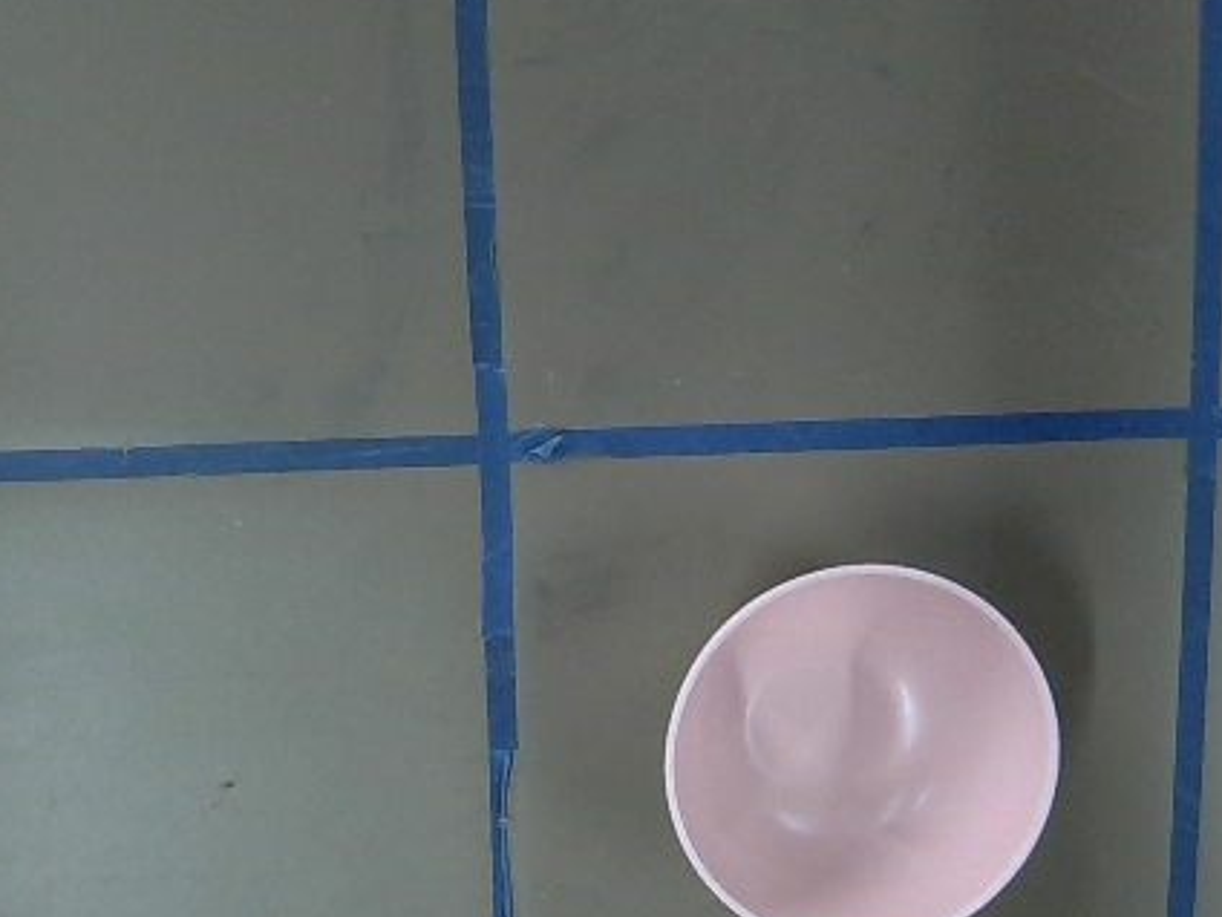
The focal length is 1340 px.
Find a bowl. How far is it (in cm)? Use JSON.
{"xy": [863, 733], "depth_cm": 45.1}
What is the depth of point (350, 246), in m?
0.42
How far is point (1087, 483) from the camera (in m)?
0.45
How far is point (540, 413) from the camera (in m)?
0.43
